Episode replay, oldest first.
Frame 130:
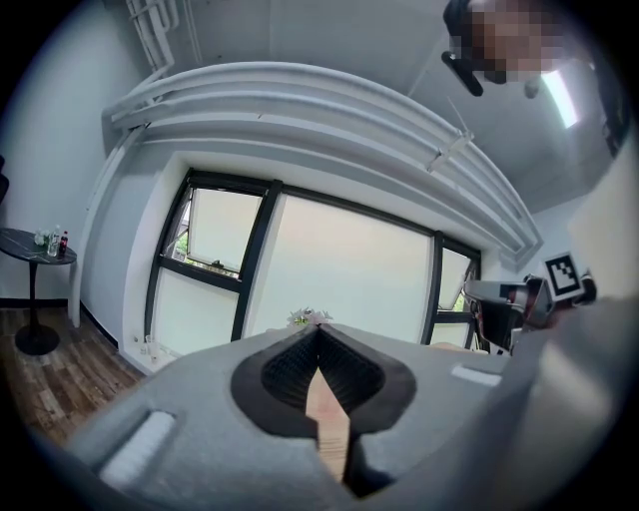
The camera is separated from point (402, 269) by 129.8 centimetres.
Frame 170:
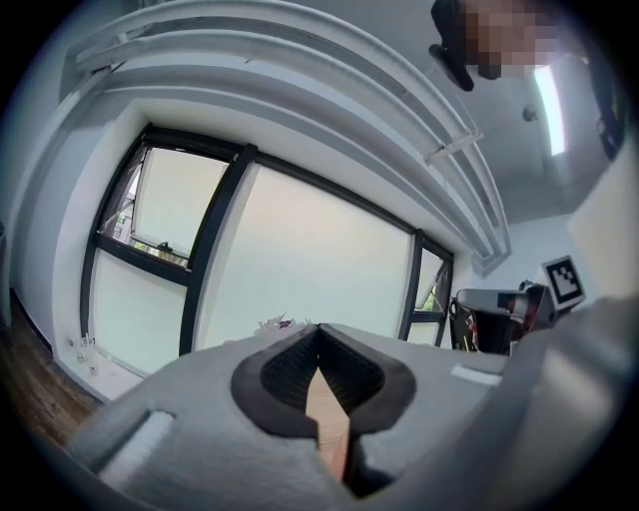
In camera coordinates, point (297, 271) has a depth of 96.4 centimetres.
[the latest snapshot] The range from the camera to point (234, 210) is 84.4 centimetres.
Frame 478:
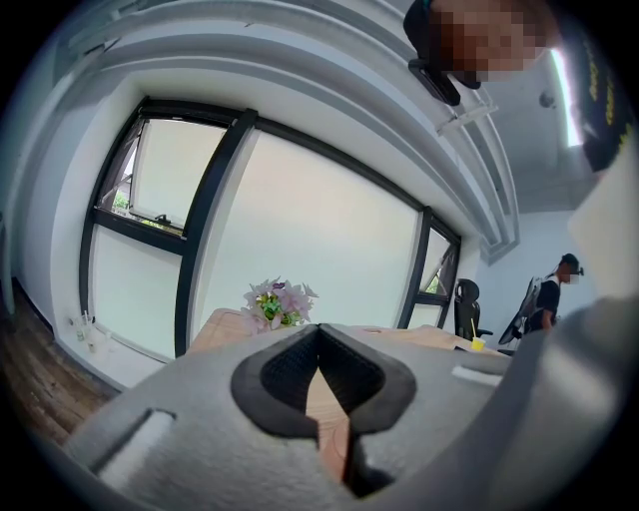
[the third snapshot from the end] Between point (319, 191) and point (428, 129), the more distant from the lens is point (319, 191).
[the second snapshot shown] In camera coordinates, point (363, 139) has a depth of 83.3 centimetres.
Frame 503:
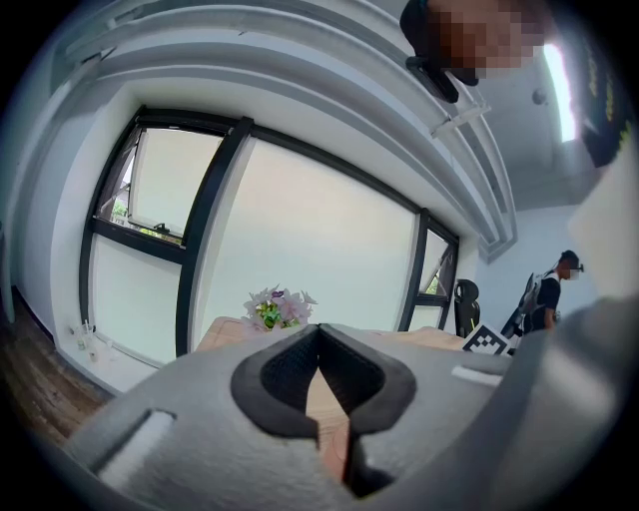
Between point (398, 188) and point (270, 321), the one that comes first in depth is point (270, 321).
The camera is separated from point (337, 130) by 71.0 centimetres.
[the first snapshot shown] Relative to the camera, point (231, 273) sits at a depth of 119.6 centimetres.
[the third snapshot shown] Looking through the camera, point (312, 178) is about 92.5 centimetres away.
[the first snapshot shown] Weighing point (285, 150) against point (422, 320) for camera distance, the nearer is point (285, 150).
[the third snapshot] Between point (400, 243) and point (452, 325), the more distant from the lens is point (452, 325).
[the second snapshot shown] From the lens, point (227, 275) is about 80.7 centimetres away.
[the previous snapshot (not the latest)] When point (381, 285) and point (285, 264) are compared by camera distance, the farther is point (381, 285).
